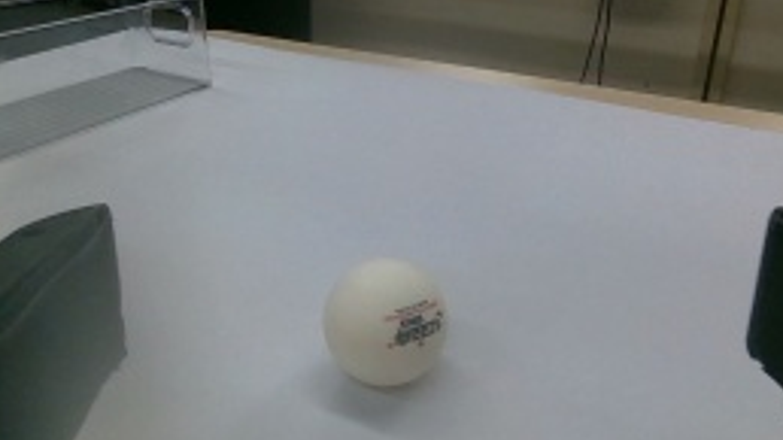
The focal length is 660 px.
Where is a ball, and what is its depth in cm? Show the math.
Location: (386, 323)
Edge pixels: (383, 259), (383, 386)
Apparent size = 386 - 259 = 127 px
Real size ≈ 3.9 cm
Distance = focal length * real size / apparent size = 660 * 3.9 / 127 = 20.3 cm
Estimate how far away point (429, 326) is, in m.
0.20
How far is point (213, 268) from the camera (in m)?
0.29
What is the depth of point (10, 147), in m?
0.40
